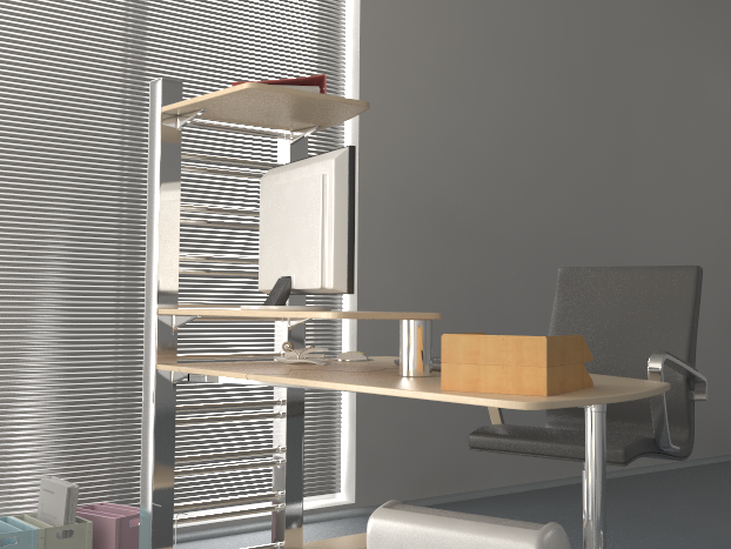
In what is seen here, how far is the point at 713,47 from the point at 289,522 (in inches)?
180

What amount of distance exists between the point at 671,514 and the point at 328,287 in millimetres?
2745

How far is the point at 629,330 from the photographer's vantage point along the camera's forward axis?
3395 millimetres

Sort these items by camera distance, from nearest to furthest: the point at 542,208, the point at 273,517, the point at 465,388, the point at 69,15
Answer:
the point at 465,388
the point at 273,517
the point at 69,15
the point at 542,208

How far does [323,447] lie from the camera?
4.55 m

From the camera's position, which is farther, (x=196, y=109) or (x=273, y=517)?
(x=273, y=517)

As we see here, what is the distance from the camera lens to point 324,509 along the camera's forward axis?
446cm

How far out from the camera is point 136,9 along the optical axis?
3990 millimetres

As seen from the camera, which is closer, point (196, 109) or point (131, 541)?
point (196, 109)

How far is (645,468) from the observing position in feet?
19.4

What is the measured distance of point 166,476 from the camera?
9.85 feet

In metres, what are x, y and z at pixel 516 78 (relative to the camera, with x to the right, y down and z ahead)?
(0.77, -1.00, 5.31)

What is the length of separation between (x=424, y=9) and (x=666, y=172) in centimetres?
204

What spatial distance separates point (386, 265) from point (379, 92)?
0.78 m

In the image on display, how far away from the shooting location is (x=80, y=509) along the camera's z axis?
142 inches

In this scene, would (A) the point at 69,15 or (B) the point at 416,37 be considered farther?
(B) the point at 416,37

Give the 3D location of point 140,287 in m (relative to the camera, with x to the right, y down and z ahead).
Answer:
(-0.87, 0.05, 3.99)

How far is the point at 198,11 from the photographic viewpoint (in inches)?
164

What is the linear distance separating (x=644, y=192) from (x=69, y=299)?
3512mm

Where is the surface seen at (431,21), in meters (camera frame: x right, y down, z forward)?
(0.32, -1.20, 4.93)

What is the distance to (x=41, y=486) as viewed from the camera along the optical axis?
11.5ft

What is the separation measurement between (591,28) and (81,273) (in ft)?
10.7

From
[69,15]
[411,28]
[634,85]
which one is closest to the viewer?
[69,15]
